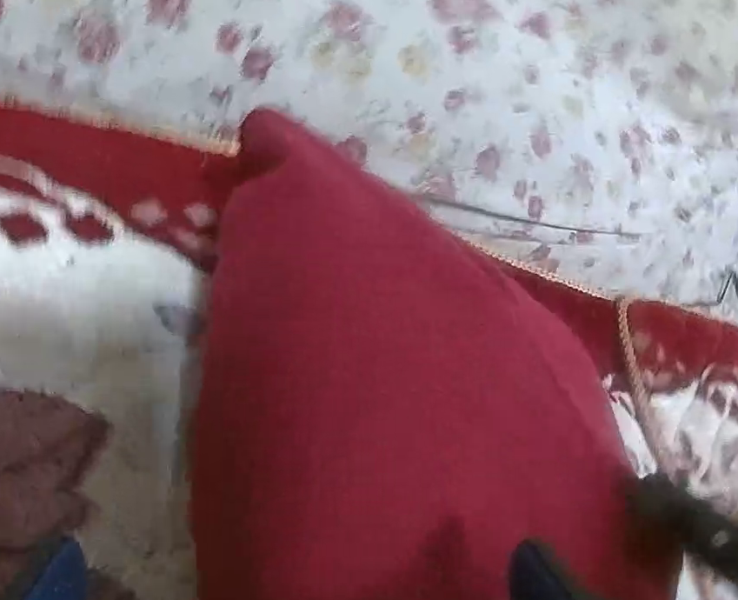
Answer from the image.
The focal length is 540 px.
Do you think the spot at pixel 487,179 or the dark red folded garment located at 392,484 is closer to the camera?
the dark red folded garment located at 392,484
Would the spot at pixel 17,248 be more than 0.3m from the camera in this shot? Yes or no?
no
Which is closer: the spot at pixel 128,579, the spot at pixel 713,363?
the spot at pixel 128,579
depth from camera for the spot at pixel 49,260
approx. 0.178m
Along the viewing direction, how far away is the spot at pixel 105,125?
approx. 0.280m
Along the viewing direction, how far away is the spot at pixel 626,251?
approx. 0.534m
